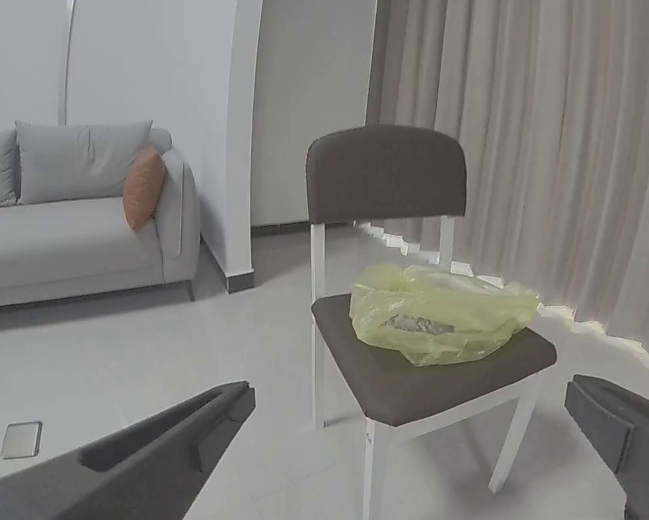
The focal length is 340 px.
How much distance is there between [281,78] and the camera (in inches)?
83.13

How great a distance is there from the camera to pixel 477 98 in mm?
1613

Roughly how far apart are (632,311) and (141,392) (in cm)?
187.5

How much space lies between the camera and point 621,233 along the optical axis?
43.69 inches

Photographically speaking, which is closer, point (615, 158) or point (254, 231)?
point (615, 158)

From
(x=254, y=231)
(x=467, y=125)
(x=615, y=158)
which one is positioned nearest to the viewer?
(x=615, y=158)

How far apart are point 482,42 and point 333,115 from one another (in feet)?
3.88

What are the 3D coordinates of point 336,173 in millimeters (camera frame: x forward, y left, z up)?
(677, -22, 173)

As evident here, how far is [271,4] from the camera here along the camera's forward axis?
1.89 m

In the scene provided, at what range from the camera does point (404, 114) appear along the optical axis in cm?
214.0

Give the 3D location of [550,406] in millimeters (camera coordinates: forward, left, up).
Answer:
(922, -705, -504)

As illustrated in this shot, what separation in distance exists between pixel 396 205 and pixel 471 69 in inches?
55.59

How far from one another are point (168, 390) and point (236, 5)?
1.47m

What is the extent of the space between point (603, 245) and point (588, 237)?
8.8 centimetres

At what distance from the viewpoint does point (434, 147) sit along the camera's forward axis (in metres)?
0.72

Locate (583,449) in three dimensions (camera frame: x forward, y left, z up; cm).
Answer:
(74.0, -69.7, -57.3)

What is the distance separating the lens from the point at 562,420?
2.812ft

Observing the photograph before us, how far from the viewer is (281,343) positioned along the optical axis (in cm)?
132.2

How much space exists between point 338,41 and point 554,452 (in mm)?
2611

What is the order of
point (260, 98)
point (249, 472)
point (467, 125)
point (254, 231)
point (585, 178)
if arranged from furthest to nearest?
point (254, 231), point (260, 98), point (467, 125), point (585, 178), point (249, 472)

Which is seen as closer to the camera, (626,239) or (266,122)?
(626,239)

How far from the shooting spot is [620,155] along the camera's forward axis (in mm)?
1014
